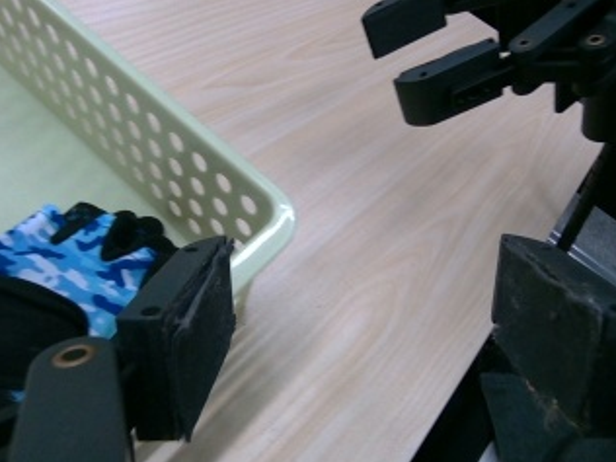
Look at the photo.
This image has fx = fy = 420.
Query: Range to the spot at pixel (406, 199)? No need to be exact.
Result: 301mm
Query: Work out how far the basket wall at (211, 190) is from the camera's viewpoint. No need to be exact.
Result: 192mm
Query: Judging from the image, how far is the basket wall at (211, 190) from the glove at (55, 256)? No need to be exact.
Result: 75mm
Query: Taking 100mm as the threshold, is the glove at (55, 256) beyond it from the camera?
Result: yep
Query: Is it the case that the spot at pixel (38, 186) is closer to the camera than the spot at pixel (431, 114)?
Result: nope
